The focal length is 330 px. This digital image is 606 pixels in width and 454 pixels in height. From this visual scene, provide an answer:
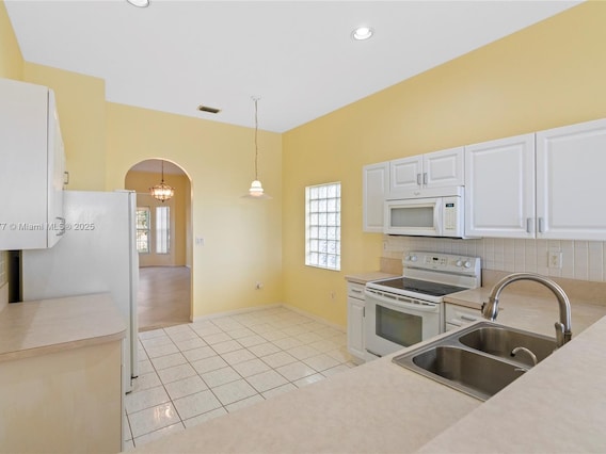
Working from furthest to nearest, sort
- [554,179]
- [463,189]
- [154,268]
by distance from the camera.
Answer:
[154,268]
[463,189]
[554,179]

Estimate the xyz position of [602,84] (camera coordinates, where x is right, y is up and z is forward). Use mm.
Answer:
(2009, 956, 2211)

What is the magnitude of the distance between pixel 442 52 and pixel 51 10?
3.12 m

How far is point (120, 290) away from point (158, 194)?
599 cm

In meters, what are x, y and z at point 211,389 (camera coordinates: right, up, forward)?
(-0.81, -1.44, 2.86)

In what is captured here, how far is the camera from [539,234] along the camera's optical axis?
2.17 m

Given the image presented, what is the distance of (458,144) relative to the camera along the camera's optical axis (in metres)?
3.01

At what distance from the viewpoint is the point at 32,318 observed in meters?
1.99

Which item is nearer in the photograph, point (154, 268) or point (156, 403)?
point (156, 403)

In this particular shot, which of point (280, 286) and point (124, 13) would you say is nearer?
point (124, 13)

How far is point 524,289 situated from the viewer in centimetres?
253

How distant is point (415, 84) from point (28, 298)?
3.92 meters

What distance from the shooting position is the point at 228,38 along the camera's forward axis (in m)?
2.70

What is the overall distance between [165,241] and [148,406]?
9.03 m

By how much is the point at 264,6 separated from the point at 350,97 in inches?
73.9

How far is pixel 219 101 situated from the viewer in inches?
162

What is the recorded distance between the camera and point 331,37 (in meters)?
2.69

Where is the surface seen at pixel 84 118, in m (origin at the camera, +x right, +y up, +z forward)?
(-2.23, 1.11, 3.30)

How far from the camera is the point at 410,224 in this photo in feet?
9.65

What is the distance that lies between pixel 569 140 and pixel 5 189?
2.99 metres

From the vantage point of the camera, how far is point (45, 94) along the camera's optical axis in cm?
142

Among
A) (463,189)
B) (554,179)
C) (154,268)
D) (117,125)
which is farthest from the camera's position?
(154,268)

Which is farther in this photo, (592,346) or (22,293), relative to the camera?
(22,293)
